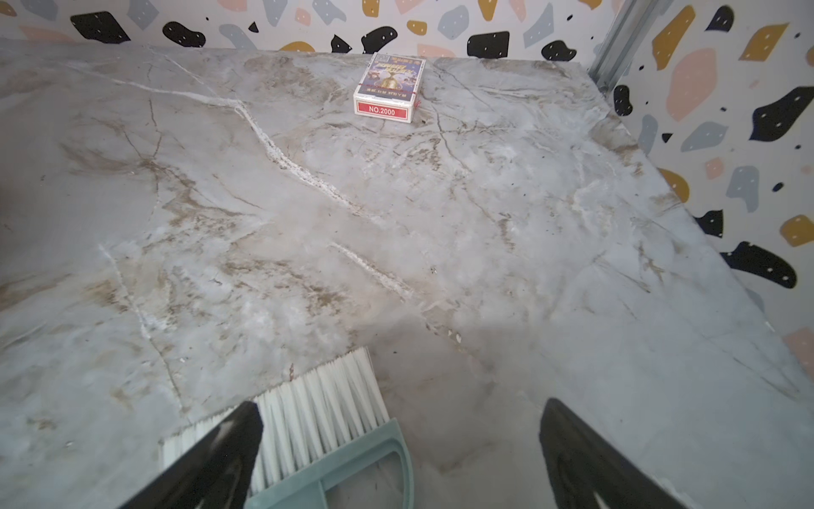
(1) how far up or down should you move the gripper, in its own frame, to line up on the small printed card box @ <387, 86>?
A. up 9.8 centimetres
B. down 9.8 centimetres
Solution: A.
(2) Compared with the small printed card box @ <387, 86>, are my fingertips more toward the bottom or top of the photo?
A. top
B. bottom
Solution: B.
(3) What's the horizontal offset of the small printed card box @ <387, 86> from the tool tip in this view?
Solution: left 1.0 centimetres
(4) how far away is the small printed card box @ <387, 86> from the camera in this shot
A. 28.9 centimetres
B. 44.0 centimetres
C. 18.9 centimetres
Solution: A.
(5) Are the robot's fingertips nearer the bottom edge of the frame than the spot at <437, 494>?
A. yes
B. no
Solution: B.
